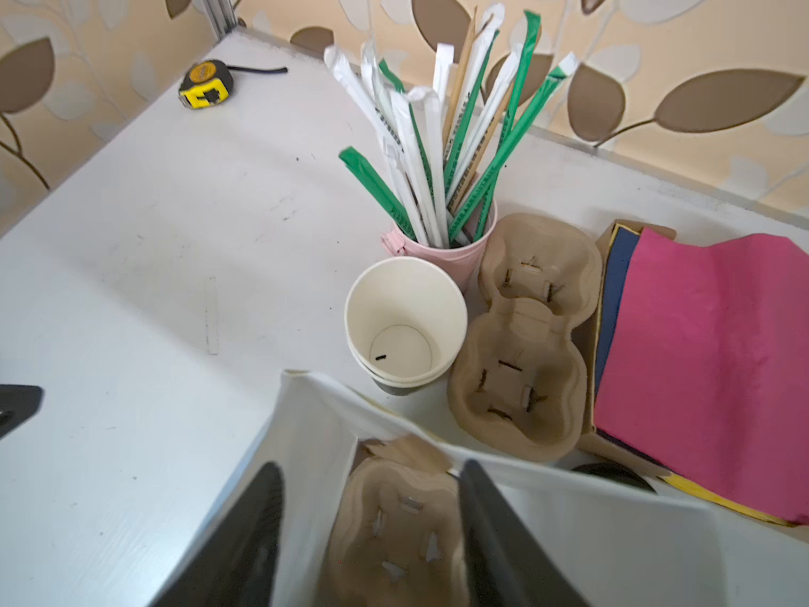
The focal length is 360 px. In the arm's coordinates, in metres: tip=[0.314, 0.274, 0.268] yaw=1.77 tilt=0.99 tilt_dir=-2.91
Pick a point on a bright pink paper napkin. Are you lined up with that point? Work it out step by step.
Bright pink paper napkin: pixel (717, 394)
Spot straight below the gripper: (382, 498)
Error right in the picture ≈ 0.267 m
Error up in the picture ≈ 0.069 m
Picture right, in the arm's axes = (cos(yaw), sin(yaw)) = (cos(1.77), sin(1.77)) = (-0.198, 0.980)
Picture up, in the arm's axes = (-sin(yaw), cos(yaw)) = (-0.980, -0.198)
Move = error right × picture right + error up × picture up = 0.267 × (-0.198, 0.980) + 0.069 × (-0.980, -0.198) = (-0.120, 0.248) m
Goal = tip + move = (0.314, 0.274) + (-0.120, 0.248) = (0.194, 0.522) m
Length of the move = √((-0.120)² + 0.248²) = 0.276 m
Lined up (within 0.02 m)? 0.276 ≥ 0.02, so no
